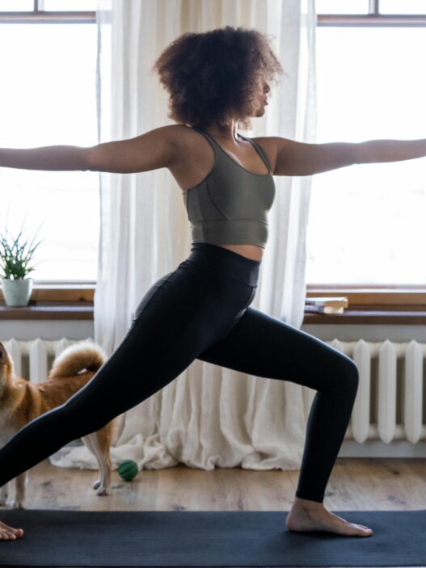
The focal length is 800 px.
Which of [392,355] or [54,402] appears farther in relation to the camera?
[392,355]

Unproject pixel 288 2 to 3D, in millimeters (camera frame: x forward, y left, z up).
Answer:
(3145, -297, 1116)

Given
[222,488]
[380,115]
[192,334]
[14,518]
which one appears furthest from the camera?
[380,115]

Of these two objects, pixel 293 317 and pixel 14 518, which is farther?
pixel 293 317

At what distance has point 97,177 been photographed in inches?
138

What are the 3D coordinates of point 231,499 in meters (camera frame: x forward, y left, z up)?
(2.79, -0.07, -0.76)

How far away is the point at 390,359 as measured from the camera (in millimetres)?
3262

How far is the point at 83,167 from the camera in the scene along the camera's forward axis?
1930mm

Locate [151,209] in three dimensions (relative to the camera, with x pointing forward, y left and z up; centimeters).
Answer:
(321, 25, 30)

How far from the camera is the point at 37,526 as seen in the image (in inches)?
94.6

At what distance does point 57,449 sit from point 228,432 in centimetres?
132

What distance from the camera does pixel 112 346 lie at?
3.25 metres

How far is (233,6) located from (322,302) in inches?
49.0

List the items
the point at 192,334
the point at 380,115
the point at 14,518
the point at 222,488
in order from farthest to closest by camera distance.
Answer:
the point at 380,115 > the point at 222,488 > the point at 14,518 > the point at 192,334

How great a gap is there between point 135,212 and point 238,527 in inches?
53.7

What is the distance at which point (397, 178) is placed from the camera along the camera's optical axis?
11.6 ft

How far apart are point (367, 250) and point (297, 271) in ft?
1.67

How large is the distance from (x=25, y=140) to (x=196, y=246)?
5.64ft

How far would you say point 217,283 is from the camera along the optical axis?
2.03 metres

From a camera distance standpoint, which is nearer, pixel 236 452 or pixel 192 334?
pixel 192 334

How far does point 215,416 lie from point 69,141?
1357 millimetres

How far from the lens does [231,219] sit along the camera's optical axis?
6.66ft

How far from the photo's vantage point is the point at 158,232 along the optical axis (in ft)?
10.6
